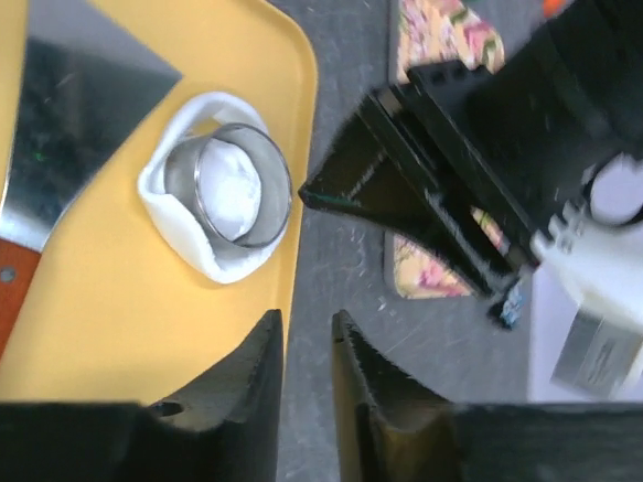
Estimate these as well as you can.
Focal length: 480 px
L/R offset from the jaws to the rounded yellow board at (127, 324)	left: 9.8 centimetres
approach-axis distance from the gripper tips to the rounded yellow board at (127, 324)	5.6 centimetres
